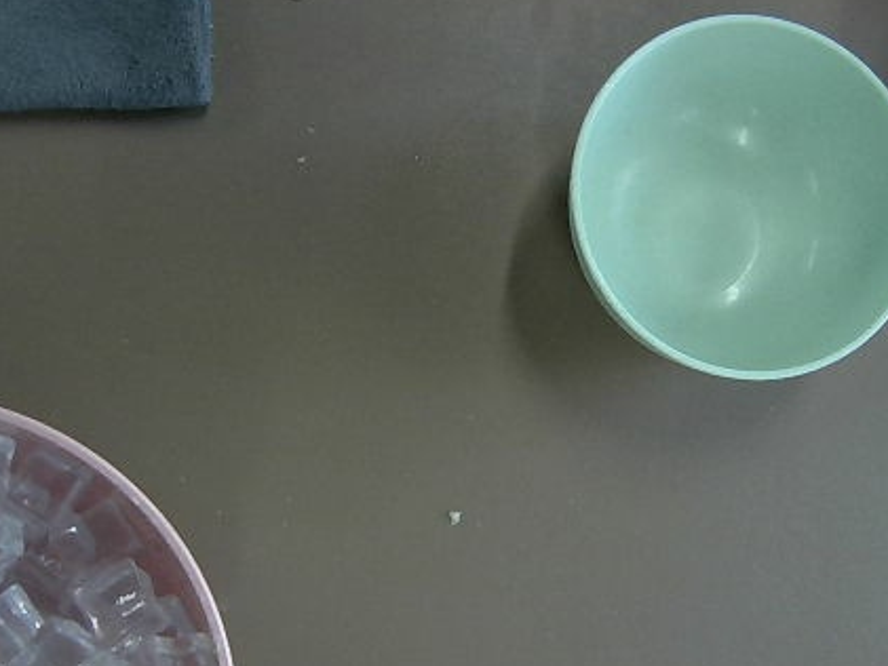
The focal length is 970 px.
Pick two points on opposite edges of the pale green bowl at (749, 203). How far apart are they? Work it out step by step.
Physical size ≈ 13.2 cm
Edge pixels: (723, 373), (774, 18)
Apparent size = √((774 - 723)² + (373 - 18)²) = 359 px
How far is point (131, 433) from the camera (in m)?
0.383
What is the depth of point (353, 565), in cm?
38.8
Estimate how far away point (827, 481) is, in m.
0.411
